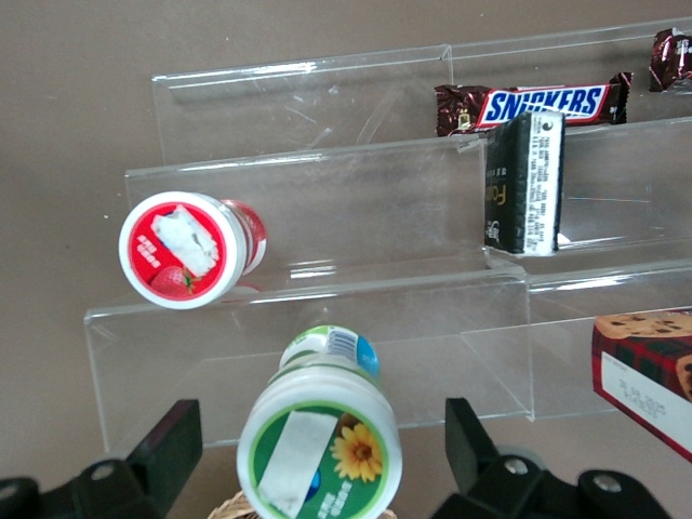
Query: how far left-right is the cookie box at [642, 350] relative to the hand
(Unit: cm) Reply in plain English.
Result: With respect to the gripper tips, the lateral displacement of the cookie box at [642, 350] is 13.4cm right.
Query: How far must the end effector move forward until its tips are level with the cookie box at [642, 350]? (Unit: cm) Reply in plain English.
Result: Along where the gripper points, the separation between its tips and the cookie box at [642, 350] is 2.3cm.
